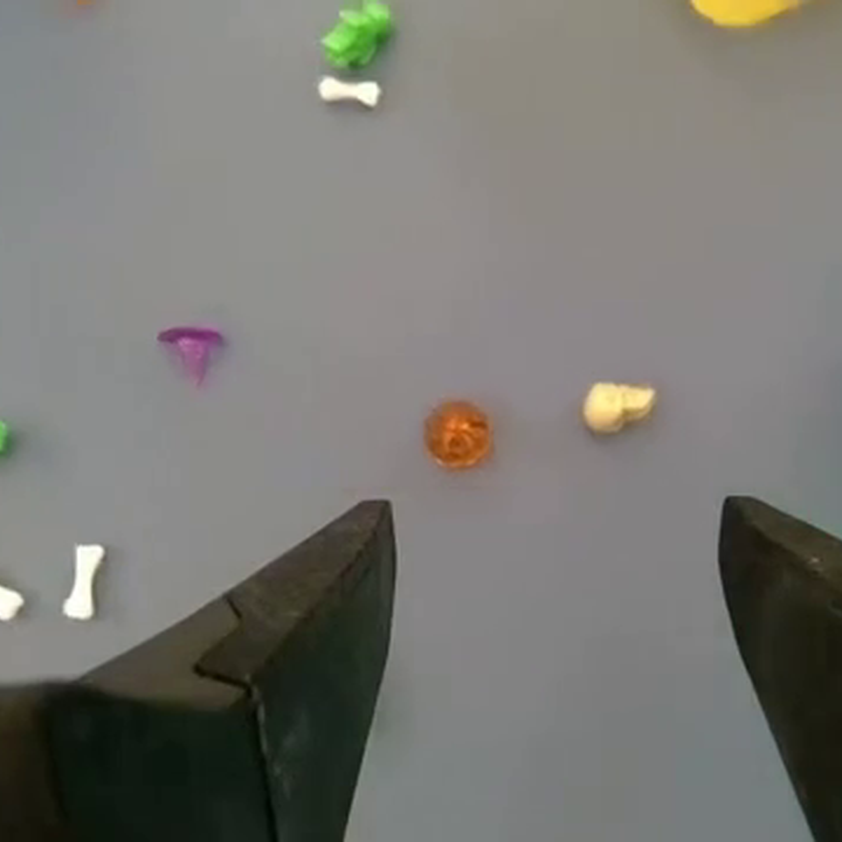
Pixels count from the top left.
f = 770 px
### If the beige skull at column 613, row 408 were pushed toward the right edge of the photo, would it get horizontally farther from the orange trinket at column 457, row 433? Return JSON.
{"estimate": "yes"}

### Which direction, as seen by the camera, would carry the orange trinket at column 457, row 433 away from the beige skull at column 613, row 408 rather than toward it: right or left? Return JSON.
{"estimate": "left"}

